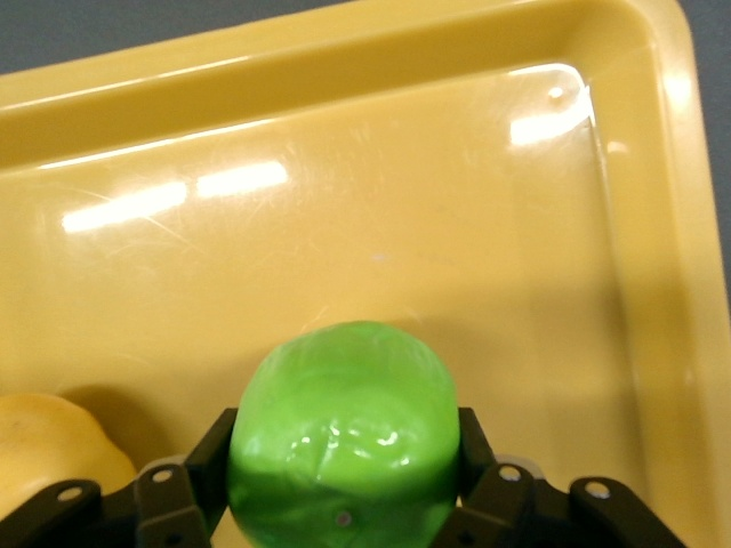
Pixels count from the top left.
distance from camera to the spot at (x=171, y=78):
6.1 inches
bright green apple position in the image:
(x=343, y=451)
